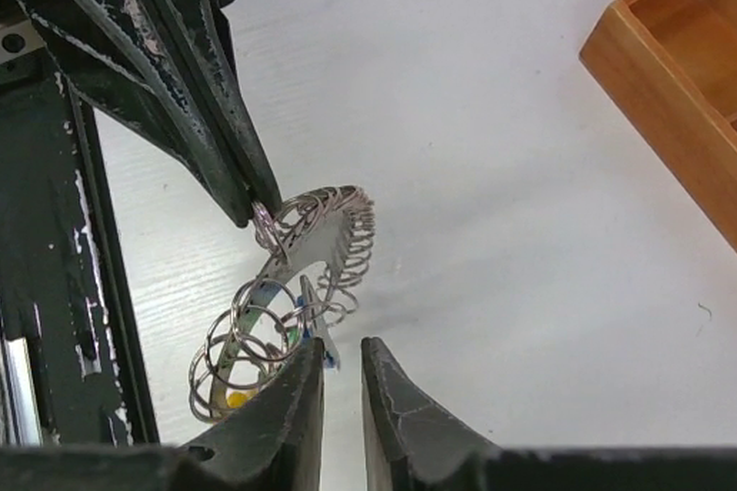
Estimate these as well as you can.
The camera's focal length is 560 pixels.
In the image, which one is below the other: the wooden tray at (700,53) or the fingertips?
The fingertips appear below the wooden tray at (700,53) in the image.
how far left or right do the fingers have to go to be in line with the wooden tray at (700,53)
From here, 21.4 cm to the right.
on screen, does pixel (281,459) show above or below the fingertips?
In the 2D image, pixel (281,459) is below the fingertips.
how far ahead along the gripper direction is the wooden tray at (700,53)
Roughly 23.5 cm.
